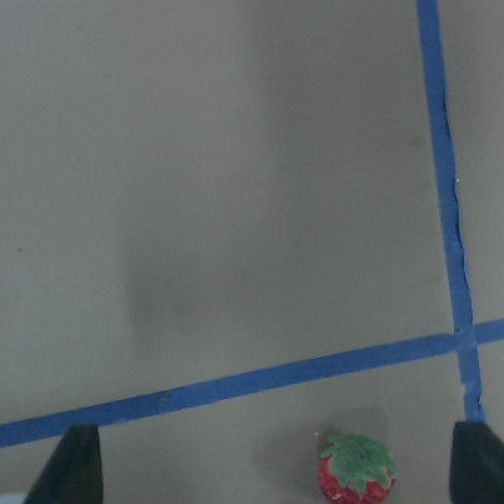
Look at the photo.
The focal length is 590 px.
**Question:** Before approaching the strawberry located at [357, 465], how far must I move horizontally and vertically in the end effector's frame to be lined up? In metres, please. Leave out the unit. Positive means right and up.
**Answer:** (+0.038, -0.045)

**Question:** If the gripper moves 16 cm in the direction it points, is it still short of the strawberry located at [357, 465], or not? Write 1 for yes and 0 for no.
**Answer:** 0

